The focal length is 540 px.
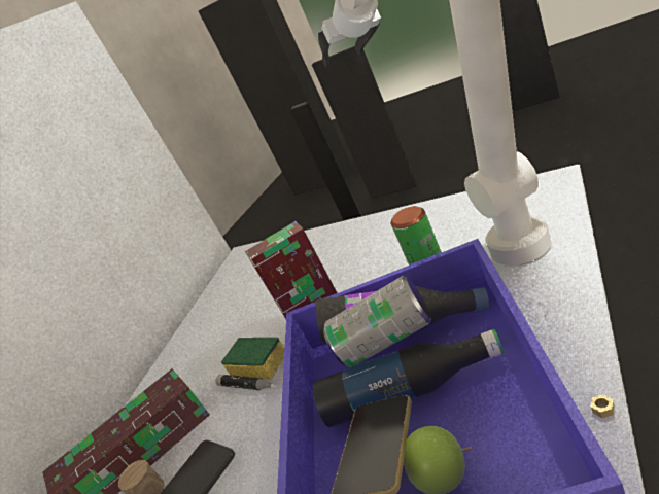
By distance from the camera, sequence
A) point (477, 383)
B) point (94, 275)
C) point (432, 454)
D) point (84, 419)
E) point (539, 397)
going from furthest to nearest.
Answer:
1. point (94, 275)
2. point (84, 419)
3. point (477, 383)
4. point (539, 397)
5. point (432, 454)

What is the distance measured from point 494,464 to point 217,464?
0.36 meters

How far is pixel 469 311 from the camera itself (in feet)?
2.42

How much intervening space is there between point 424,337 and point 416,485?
252mm

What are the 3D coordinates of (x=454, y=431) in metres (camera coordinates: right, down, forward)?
(0.140, 0.206, 0.605)

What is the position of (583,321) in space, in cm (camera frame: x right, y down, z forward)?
(30.9, 9.1, 66.1)

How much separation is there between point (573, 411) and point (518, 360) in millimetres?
167

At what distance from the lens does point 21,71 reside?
0.91 metres

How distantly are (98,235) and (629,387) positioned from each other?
60.30 inches

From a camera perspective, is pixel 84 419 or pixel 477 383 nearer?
pixel 477 383

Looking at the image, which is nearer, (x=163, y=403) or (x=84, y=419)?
(x=163, y=403)

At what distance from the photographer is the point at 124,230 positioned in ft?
3.40

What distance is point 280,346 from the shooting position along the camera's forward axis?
0.85 m

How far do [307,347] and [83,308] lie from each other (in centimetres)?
40.4

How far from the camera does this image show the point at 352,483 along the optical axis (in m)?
0.52

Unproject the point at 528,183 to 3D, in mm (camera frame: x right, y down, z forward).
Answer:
(275, -87, 749)

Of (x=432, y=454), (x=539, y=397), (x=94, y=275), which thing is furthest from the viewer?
(x=94, y=275)

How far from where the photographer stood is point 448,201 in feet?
3.42

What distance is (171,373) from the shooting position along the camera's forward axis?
83.4cm

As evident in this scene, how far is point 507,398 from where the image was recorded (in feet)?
2.01

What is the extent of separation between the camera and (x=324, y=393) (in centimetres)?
65.9

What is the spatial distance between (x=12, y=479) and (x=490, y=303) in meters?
0.72

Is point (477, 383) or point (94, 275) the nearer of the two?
point (477, 383)
